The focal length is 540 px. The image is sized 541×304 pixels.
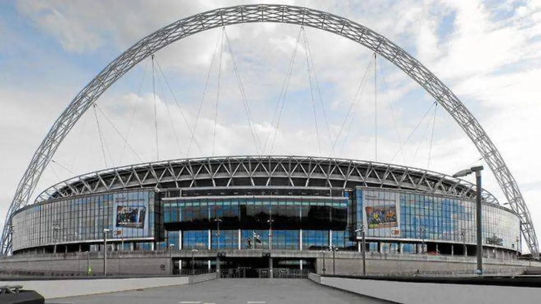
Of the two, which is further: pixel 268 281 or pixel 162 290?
pixel 268 281

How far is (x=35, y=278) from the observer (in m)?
26.6

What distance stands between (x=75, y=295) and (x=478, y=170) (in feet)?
74.5

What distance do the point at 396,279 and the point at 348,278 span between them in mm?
16354

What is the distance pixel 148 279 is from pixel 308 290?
46.5 ft

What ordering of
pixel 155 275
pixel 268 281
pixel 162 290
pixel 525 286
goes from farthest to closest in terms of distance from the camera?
pixel 268 281 → pixel 155 275 → pixel 162 290 → pixel 525 286

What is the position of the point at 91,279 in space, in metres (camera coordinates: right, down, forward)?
(-10.78, 7.65, 32.72)

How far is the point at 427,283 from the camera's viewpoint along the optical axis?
61.9 feet

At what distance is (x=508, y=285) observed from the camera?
42.1 ft

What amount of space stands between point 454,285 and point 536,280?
4.79 m

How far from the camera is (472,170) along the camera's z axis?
27.8 metres

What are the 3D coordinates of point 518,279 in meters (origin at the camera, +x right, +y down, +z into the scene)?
(5.77, 2.97, 12.66)

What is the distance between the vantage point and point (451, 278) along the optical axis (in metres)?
16.7

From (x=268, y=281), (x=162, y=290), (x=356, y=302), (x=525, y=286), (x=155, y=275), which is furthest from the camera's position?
(x=268, y=281)

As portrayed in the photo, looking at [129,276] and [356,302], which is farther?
[129,276]

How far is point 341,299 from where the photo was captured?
28.2m

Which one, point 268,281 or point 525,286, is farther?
point 268,281

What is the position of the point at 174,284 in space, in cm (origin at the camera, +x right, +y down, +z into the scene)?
(-964, 1327, 5447)

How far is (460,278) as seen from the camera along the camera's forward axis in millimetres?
15977

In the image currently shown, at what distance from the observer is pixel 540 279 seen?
37.9ft

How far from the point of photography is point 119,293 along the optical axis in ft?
116

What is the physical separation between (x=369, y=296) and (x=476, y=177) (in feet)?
29.6

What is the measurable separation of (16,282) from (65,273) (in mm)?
57976
